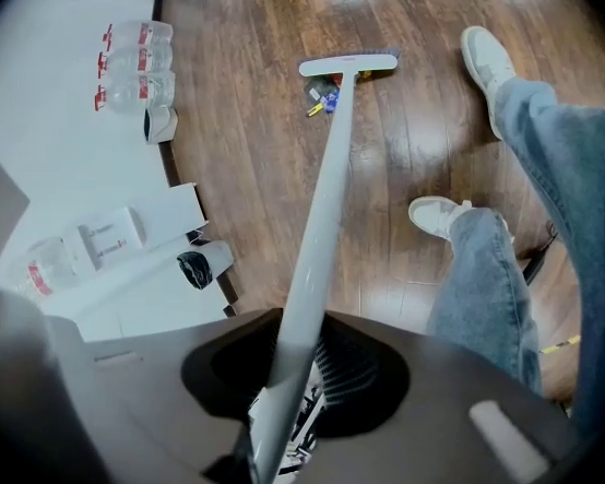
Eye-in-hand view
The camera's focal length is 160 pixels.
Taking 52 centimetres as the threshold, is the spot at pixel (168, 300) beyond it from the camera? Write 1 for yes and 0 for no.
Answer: 1
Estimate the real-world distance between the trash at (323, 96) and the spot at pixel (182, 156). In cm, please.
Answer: 104.7 centimetres
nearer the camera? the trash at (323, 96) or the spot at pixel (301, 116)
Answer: Closer: the trash at (323, 96)
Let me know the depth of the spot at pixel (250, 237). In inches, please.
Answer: Depth: 33.8 inches.
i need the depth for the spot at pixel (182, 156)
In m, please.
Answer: Maybe 0.894 metres.
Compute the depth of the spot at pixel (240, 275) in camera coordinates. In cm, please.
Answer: That's 113.2 centimetres.
